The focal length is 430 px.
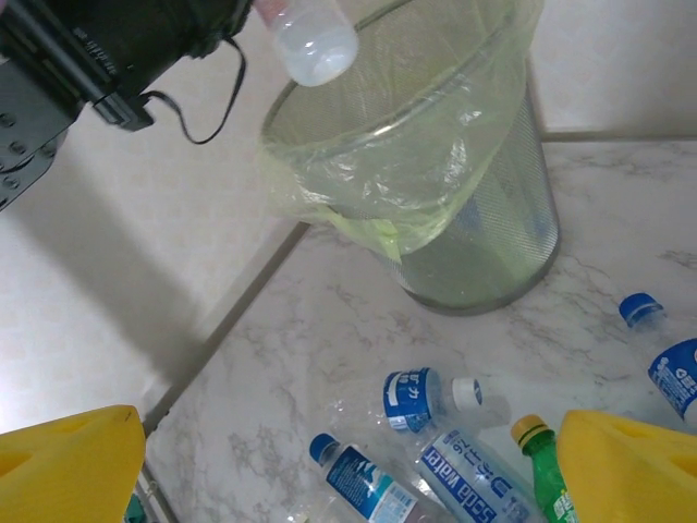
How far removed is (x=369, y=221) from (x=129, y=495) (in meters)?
0.312

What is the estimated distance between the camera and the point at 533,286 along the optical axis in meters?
0.485

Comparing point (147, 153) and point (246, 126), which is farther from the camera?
point (246, 126)

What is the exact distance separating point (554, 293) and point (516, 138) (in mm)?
188

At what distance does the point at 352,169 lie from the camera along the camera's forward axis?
0.323 m

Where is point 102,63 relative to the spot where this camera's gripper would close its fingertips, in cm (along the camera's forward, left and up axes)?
(12.8, 12.9, 14.1)

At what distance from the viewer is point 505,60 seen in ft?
1.034

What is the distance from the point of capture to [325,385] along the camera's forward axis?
0.564 meters

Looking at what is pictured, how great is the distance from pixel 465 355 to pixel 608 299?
157 mm

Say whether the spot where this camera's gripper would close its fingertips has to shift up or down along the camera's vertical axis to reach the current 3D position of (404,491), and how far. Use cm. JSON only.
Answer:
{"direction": "down", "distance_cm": 16.3}

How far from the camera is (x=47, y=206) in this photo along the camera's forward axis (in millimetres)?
590

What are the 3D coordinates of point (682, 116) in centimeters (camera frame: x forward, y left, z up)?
(50.5, -39.7, 17.7)

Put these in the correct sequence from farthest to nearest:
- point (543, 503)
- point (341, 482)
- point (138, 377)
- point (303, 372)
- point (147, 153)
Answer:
point (138, 377) → point (147, 153) → point (303, 372) → point (341, 482) → point (543, 503)

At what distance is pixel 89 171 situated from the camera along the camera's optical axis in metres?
0.616

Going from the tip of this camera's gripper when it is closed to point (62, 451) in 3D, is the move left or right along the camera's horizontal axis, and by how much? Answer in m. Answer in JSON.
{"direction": "left", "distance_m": 0.048}

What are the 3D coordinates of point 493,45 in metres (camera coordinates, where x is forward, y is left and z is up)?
(0.300, -0.103, 0.155)

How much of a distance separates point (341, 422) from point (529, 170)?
349mm

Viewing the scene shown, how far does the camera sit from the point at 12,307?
587 millimetres

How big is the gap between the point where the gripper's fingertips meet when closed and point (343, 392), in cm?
46.4

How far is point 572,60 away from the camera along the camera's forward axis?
1.720 feet

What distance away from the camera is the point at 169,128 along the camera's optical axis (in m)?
0.680

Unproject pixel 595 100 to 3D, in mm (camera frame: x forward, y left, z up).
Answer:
(552, -321, 213)

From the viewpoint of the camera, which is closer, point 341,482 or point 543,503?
point 543,503

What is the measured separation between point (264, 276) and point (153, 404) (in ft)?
0.985

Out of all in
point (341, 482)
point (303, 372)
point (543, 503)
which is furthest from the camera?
point (303, 372)

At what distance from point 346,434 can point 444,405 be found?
0.469 feet
